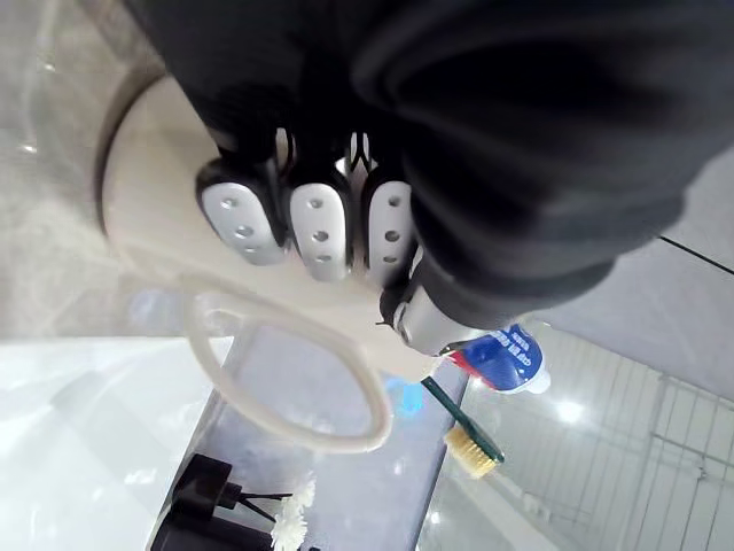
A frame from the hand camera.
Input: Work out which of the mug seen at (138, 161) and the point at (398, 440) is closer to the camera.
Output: The mug seen at (138, 161).
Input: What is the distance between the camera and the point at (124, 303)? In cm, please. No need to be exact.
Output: 21 centimetres.
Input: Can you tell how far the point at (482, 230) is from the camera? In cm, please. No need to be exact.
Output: 7 centimetres.
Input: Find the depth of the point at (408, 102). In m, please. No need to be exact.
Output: 0.06 metres.
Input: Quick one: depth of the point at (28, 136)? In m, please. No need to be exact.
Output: 0.12 metres.
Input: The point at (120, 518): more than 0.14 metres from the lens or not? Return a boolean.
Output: True
